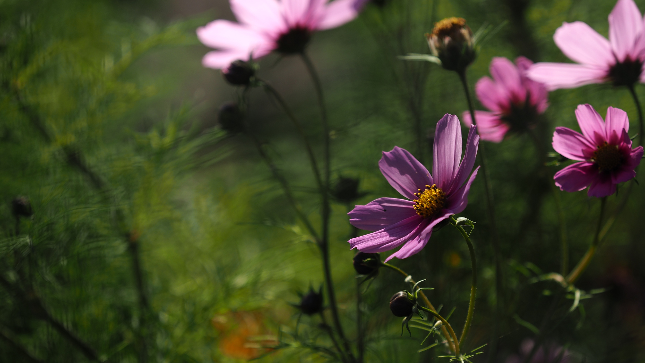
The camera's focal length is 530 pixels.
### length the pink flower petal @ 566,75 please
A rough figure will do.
3 cm.

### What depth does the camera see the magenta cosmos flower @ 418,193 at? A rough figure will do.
20 cm.

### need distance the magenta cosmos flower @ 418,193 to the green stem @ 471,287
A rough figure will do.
4 cm.

